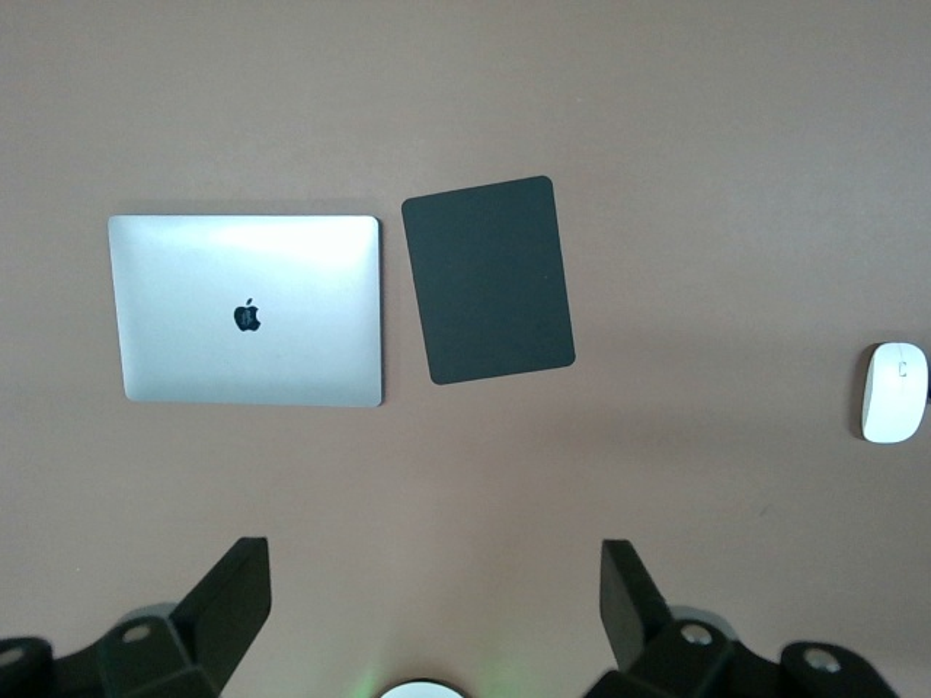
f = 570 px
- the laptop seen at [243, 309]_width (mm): 210
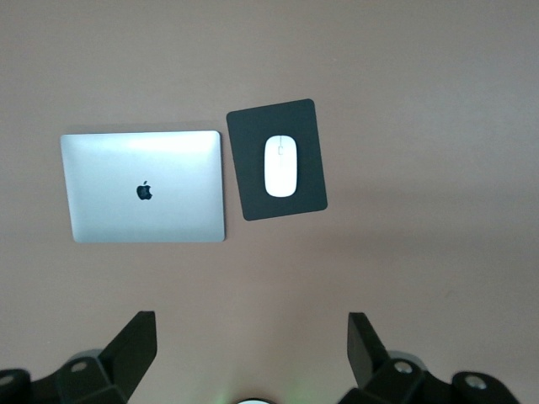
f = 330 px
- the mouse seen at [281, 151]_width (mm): 58
